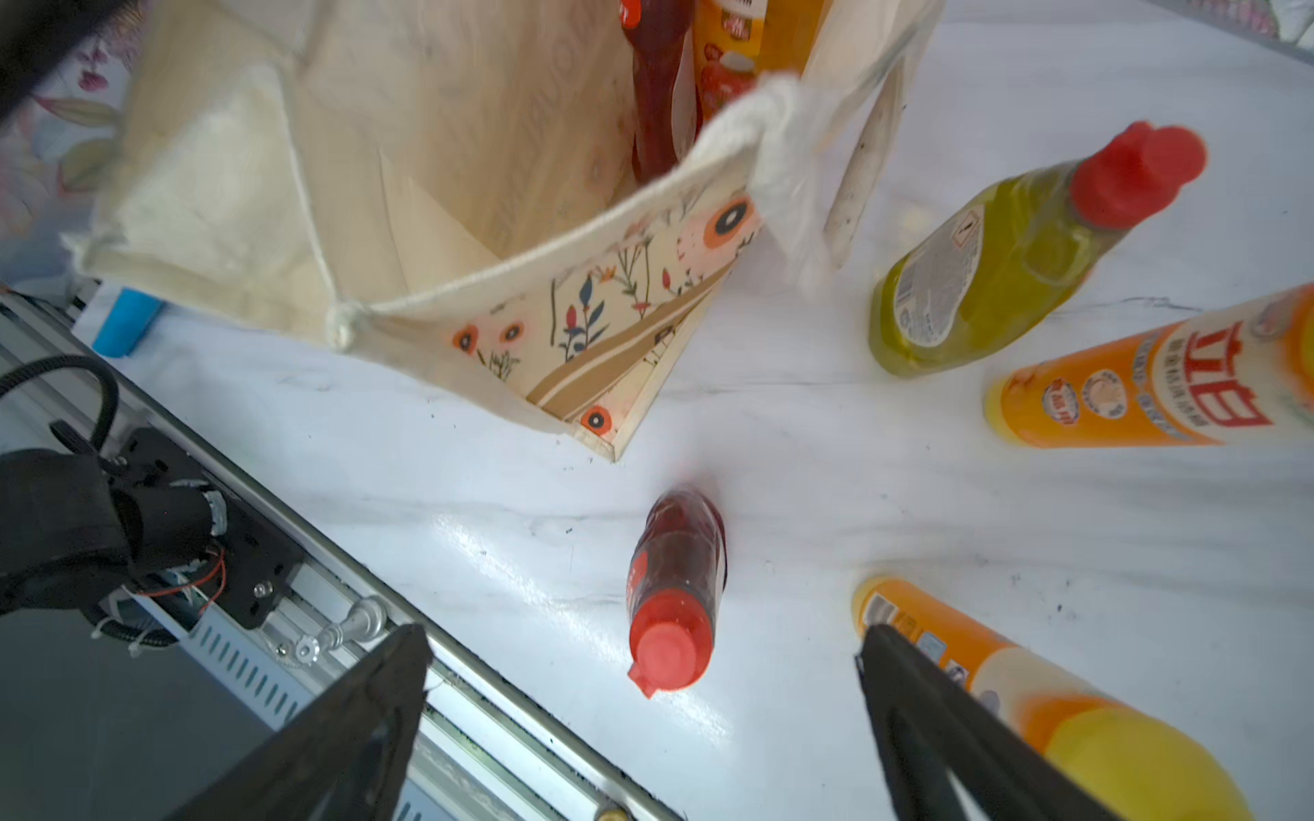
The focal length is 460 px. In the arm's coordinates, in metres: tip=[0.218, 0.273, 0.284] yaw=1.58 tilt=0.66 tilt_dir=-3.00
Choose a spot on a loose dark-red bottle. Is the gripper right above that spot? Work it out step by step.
Loose dark-red bottle: at (676, 568)
Where the gripper would land: (668, 572)
Gap right in the image ≈ 0.003 m
Gap up in the image ≈ 0.000 m
Image right, in the arm's axes = (cos(yaw), sin(yaw)) = (cos(1.58), sin(1.58)) = (-0.009, 1.000)
Image up, in the arm's axes = (-sin(yaw), cos(yaw)) = (-1.000, -0.009)
Move = gap right × image right + gap up × image up = 0.003 × (-0.009, 1.000) + 0.000 × (-1.000, -0.009) = (0.000, 0.003) m
Target = tip + move = (0.218, 0.273) + (0.000, 0.003) = (0.218, 0.276) m
Length of the move = √(0.000² + 0.003²) = 0.003 m
Lined up (within 0.02 m)? 0.003 < 0.02, so yes
